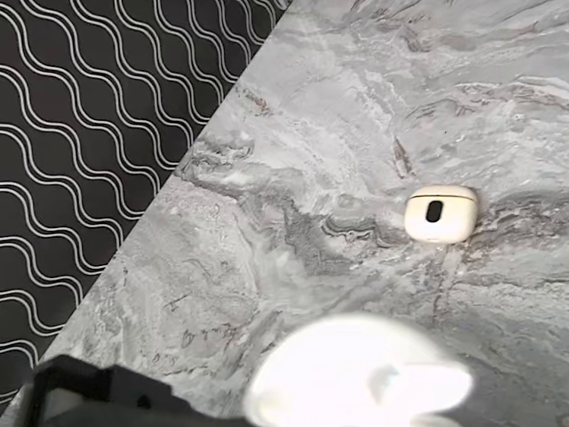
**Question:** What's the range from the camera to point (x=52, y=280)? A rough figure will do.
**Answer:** Around 605 millimetres.

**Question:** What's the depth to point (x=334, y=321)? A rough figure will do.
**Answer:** Around 111 millimetres.

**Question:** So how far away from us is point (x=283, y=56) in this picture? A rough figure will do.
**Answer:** Around 669 millimetres.

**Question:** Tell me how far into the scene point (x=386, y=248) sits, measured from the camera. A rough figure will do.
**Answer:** Around 415 millimetres.

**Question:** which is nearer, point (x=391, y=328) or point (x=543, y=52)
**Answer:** Point (x=391, y=328).

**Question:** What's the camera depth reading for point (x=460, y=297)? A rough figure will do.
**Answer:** Around 362 millimetres.

